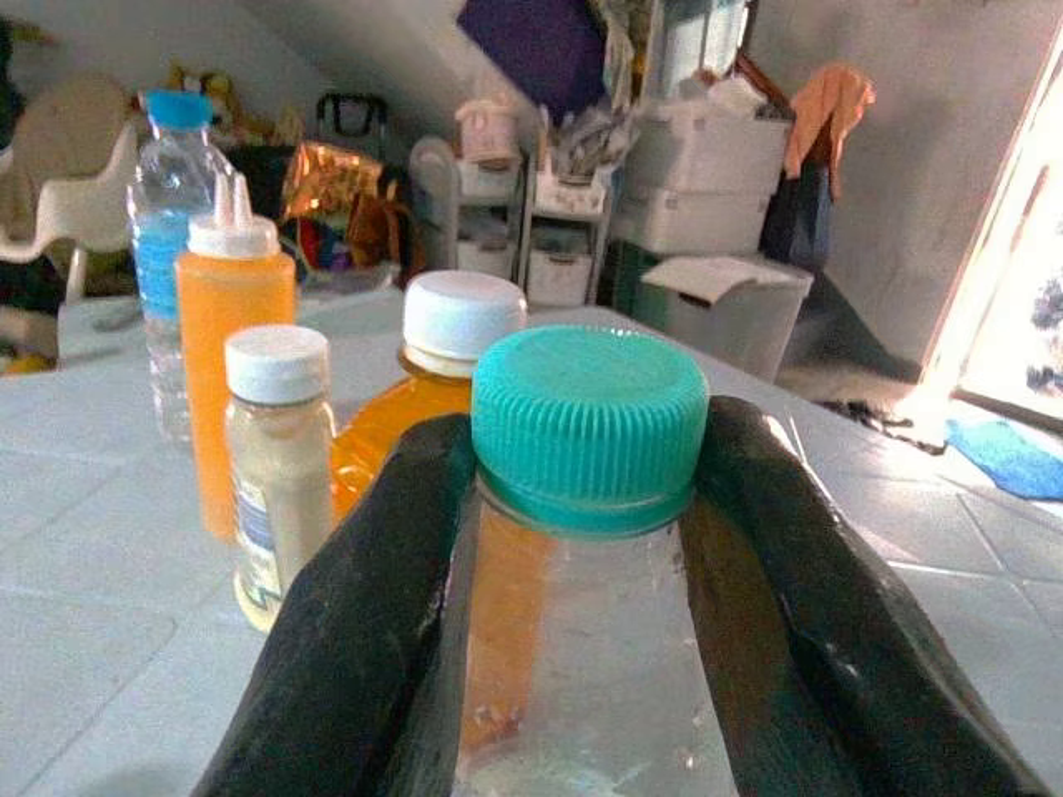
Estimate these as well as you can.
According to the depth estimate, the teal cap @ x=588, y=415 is 7.6 cm from the camera.
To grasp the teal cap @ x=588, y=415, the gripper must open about 2.9 cm.
